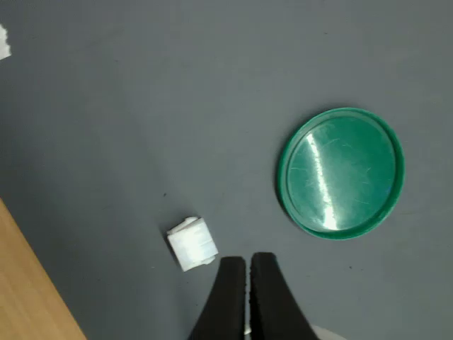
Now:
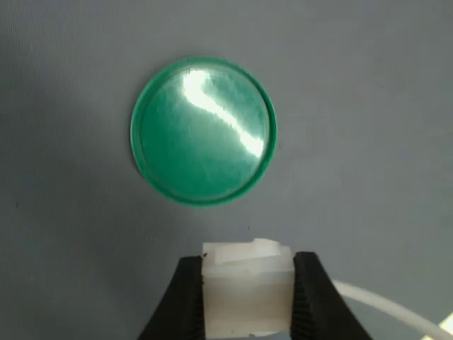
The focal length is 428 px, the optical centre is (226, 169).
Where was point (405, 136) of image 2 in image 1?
out of view
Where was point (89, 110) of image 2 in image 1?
[258, 118]
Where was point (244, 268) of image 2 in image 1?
moved
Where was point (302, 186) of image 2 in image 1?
[411, 235]
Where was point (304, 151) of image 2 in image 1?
[421, 204]
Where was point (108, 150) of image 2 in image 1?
[262, 158]
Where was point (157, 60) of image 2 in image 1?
[327, 91]
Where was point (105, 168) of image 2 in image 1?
[253, 174]
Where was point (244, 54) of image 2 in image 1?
[397, 107]
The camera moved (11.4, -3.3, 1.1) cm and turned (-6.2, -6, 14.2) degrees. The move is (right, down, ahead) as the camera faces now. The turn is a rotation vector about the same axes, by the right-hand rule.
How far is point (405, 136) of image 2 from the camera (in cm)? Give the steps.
Match in image 1: out of view, so can't triangulate
Depth by eye: about 27.9 cm
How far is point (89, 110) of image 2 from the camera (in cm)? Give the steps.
Match in image 1: (258, 118)
Lens distortion: small
Corrected for the turn = (258, 118) rotated by (6.2, 6, -14.2) degrees = (284, 58)
Shift in x = 284 - 89 = 195 px
Pixels from centre = 284 - 226 = 58 px
Depth = (focal length * move right - pixels from centre * move ahead) / shift = (428 * 11.4 - 58 * 1.1) / 195 = (4879.2 - 63.8) / 195 = 4815.4 / 195 = 24.7 cm
